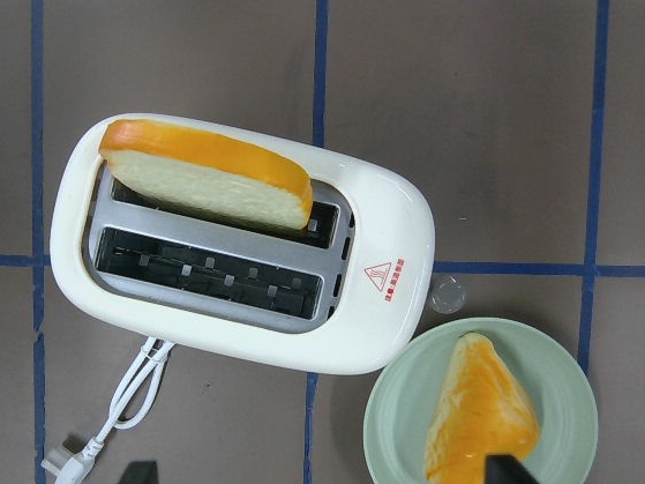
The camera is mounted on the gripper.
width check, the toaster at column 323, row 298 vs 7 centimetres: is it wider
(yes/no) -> yes
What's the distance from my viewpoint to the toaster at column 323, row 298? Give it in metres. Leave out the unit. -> 0.306
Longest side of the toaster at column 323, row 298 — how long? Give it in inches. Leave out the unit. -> 8.6
